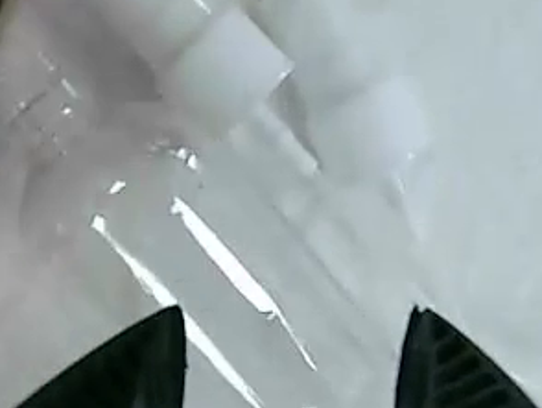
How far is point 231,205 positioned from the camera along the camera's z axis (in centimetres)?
20.0

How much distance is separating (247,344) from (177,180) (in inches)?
1.73

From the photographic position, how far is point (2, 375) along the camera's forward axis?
0.193 meters

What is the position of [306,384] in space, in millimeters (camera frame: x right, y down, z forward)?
(9, 46, 209)

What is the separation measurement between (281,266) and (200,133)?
3.8 cm

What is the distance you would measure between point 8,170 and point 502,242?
126 mm

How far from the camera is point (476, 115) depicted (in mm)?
218

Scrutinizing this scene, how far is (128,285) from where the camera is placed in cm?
19.7

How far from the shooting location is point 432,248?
0.214m

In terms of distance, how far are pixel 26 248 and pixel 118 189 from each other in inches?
1.00

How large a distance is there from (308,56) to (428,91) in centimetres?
3.4

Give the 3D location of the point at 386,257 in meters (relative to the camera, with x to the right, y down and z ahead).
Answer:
(0.029, 0.014, 0.210)

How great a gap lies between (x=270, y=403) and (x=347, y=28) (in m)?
0.096

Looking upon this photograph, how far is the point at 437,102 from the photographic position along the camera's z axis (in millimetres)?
216

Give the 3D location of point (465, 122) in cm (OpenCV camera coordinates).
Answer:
(5.0, -2.1, 21.7)

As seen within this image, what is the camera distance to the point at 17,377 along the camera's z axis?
0.193 m

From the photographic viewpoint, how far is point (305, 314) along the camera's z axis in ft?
0.678

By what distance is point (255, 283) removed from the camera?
20.3cm
